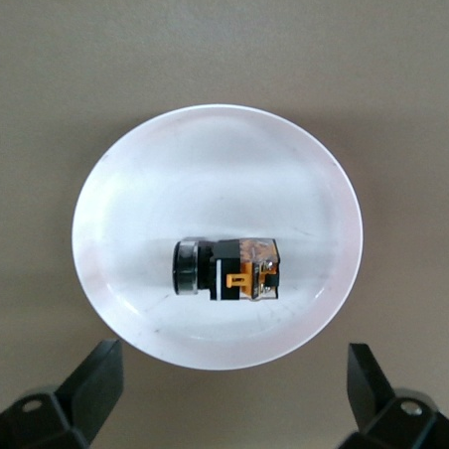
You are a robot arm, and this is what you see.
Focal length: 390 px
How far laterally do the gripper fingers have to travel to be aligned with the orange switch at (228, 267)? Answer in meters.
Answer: Left by 0.010 metres
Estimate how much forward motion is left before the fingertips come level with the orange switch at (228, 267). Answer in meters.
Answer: Roughly 0.075 metres
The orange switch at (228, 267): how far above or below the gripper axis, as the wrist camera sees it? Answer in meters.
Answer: Up by 0.017 metres
